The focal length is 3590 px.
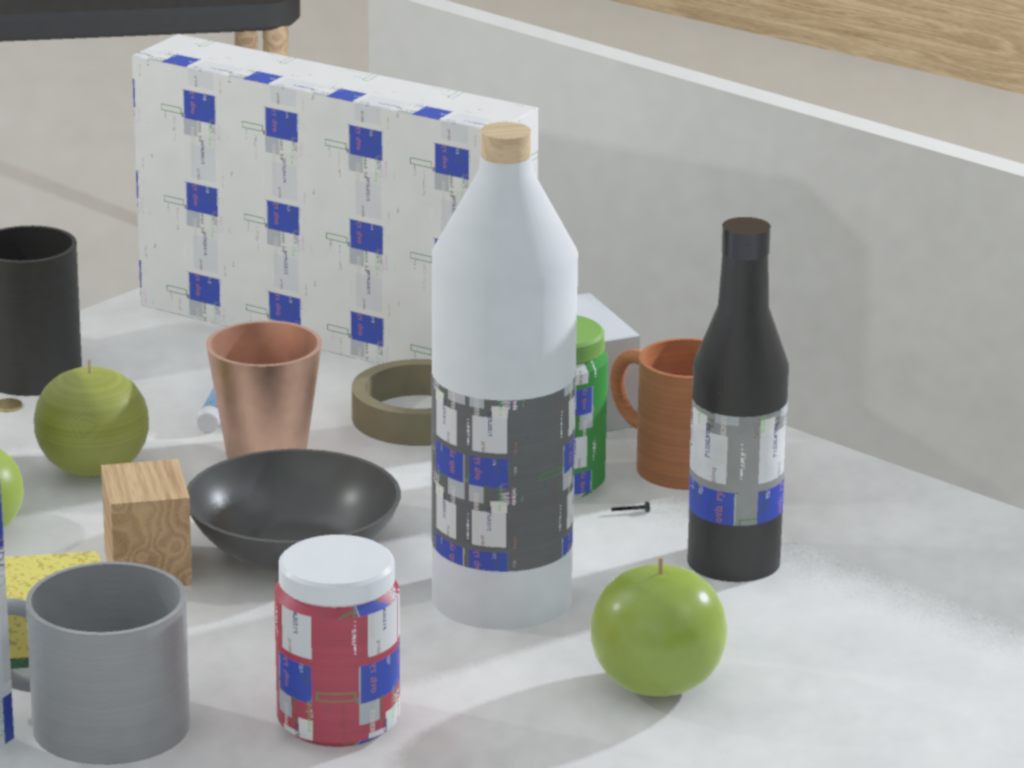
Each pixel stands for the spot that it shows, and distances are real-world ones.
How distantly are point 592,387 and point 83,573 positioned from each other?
16.05 inches

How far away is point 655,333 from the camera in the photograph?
8.996 ft

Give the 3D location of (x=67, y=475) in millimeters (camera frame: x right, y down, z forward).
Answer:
(-299, 62, 2413)

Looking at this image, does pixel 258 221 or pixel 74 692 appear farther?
pixel 258 221

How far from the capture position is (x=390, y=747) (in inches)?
81.93

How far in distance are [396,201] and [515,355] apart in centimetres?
41.1

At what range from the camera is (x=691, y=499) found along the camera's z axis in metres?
2.278

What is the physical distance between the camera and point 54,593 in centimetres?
209.7

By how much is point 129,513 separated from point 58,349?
31.8 cm

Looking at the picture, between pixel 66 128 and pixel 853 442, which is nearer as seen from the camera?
pixel 853 442

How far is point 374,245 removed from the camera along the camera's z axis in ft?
8.373

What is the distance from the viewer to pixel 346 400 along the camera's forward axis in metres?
2.530

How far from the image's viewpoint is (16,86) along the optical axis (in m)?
5.023

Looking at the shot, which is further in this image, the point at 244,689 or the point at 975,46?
the point at 975,46

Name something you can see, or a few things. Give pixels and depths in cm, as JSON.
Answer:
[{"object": "bottle", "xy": [503, 397], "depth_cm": 215.2}, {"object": "bowl", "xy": [289, 501], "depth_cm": 235.3}]

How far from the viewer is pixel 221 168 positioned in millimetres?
2599

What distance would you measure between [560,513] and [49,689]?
344 mm

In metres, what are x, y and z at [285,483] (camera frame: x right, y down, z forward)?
(-0.149, 0.065, 2.357)
